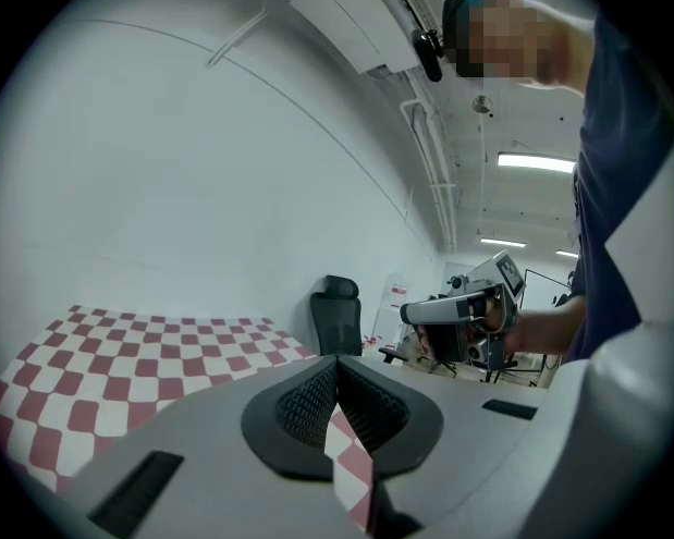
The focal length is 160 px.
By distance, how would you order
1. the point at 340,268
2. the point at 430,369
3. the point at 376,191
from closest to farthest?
the point at 340,268, the point at 376,191, the point at 430,369

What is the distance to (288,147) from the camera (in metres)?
0.862

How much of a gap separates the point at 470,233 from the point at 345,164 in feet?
17.408

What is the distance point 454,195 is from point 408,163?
5.541 ft

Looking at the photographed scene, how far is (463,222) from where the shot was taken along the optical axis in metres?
4.227

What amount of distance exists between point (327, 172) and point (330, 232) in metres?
0.457

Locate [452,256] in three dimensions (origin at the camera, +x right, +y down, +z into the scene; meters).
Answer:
(3.770, -0.441, 4.721)

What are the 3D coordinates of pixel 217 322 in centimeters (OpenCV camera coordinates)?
(-58.1, 25.7, 67.1)

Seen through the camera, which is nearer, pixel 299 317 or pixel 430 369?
pixel 299 317

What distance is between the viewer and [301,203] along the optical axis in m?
1.010

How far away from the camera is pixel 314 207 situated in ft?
3.583

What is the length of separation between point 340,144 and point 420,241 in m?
2.561

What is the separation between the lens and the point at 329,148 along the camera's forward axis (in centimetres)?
110.2

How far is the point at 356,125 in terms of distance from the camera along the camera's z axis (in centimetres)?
127.2

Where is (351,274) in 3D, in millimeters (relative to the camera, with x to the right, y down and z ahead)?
(132, 51, 1516)

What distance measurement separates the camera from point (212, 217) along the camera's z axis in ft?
2.124

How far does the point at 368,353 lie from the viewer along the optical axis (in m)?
1.609

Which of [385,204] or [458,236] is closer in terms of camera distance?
[385,204]

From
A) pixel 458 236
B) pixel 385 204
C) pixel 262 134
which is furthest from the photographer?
pixel 458 236

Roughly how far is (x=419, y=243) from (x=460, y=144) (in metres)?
2.016

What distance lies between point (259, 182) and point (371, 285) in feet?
4.881

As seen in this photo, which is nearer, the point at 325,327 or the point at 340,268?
the point at 325,327

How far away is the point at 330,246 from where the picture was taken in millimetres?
1265
